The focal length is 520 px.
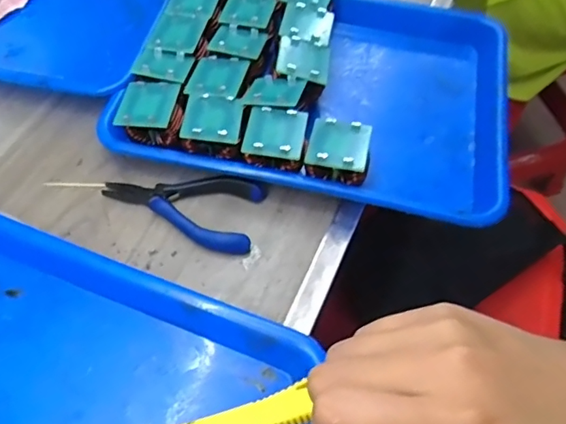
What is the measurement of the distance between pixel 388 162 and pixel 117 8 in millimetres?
335

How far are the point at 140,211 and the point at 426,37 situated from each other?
34.5cm

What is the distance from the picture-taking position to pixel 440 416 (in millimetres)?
155

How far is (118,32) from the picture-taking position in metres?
0.528

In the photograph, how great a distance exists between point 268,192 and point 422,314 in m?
0.244

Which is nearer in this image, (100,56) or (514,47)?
(100,56)

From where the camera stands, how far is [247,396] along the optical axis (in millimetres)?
341

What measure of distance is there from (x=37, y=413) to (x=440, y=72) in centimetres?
46.1

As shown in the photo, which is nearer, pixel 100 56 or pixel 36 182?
pixel 36 182

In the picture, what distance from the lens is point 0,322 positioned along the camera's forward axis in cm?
35.4

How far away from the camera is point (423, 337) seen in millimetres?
185

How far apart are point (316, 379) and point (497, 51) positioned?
43.6 cm

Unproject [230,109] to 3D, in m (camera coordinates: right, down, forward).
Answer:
(-0.043, -0.083, 0.414)

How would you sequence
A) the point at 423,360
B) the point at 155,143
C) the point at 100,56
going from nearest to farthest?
the point at 423,360
the point at 155,143
the point at 100,56

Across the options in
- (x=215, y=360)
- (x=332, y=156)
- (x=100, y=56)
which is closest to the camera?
(x=215, y=360)

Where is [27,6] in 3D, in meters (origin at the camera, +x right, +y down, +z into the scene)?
(-0.274, -0.221, 0.542)

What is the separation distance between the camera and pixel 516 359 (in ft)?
0.592

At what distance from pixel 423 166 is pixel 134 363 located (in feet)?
0.937

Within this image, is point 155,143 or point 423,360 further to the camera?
point 155,143

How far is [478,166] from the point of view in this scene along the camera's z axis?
17.33 inches

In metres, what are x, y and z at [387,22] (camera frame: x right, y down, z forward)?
(0.108, -0.198, 0.547)

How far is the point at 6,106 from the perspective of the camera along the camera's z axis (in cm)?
47.7

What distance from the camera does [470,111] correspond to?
48.6 cm
